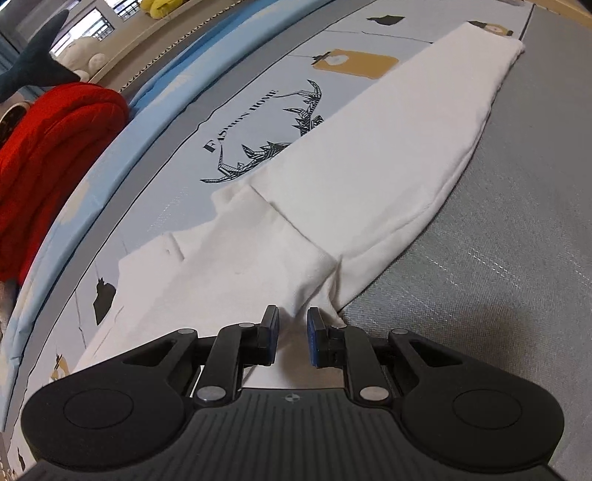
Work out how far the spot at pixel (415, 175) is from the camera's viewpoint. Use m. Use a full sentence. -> The z-distance from the camera to the spot at pixel (415, 175) is 0.201 m.
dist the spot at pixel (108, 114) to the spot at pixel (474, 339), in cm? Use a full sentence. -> The distance from the spot at pixel (108, 114) to the spot at pixel (474, 339) is 72.4 cm.
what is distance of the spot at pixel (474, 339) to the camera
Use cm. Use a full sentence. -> The spot at pixel (474, 339) lies at roughly 13.7 cm from the camera.
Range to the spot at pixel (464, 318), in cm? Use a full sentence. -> The spot at pixel (464, 318) has a depth from the camera of 14.5 cm.
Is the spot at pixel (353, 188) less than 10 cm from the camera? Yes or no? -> no
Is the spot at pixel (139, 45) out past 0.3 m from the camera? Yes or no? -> yes
